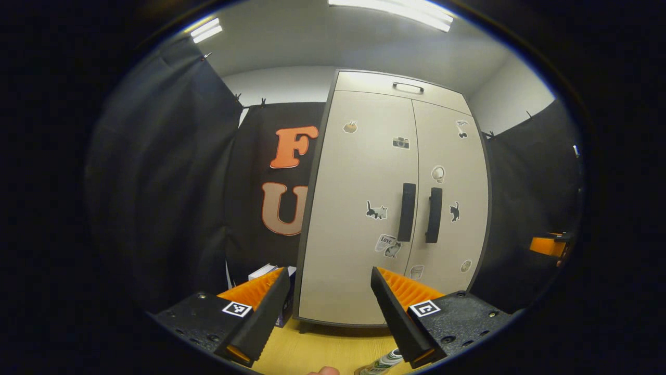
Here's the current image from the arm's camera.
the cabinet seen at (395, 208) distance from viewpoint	37.1 centimetres
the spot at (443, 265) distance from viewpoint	32.5 centimetres
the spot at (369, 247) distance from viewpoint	36.4 centimetres
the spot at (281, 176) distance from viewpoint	92.2 centimetres
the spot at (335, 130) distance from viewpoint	42.4 centimetres
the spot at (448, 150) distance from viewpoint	37.8 centimetres
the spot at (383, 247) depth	36.0 centimetres
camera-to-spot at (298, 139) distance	95.1 centimetres
